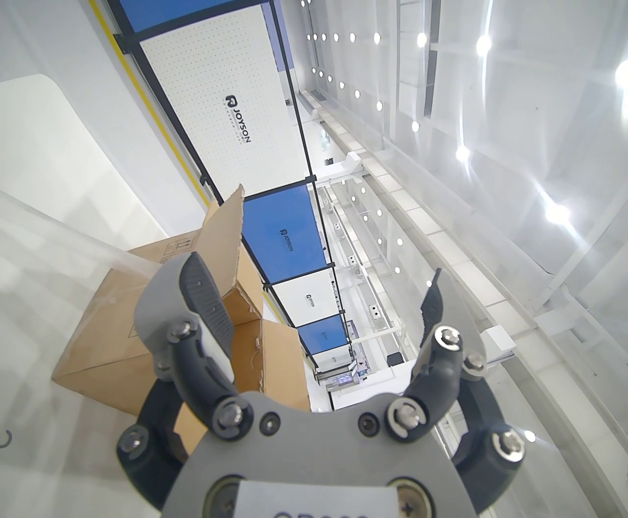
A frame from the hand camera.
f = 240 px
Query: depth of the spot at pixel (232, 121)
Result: 81.4 in
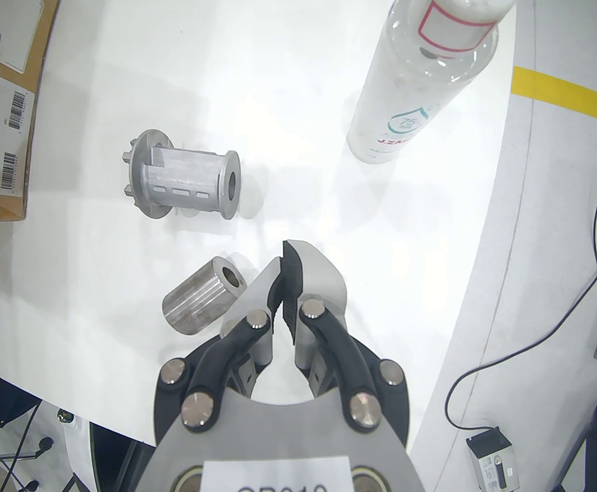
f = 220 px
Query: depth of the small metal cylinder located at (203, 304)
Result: 6.1 in
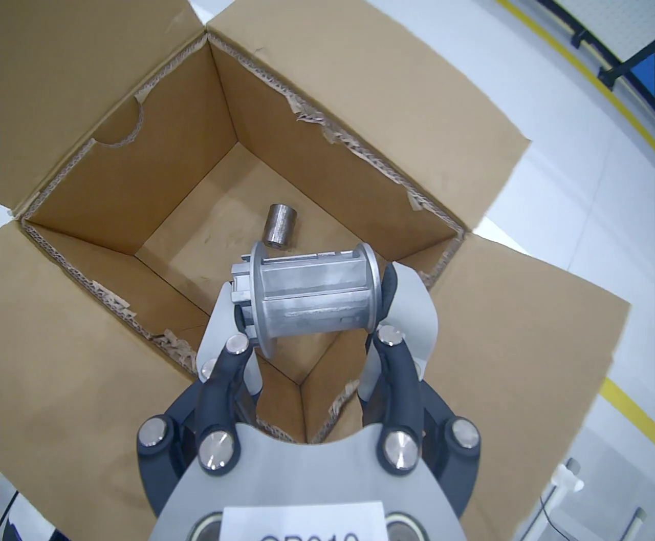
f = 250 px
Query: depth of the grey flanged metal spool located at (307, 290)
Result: 4.2 in
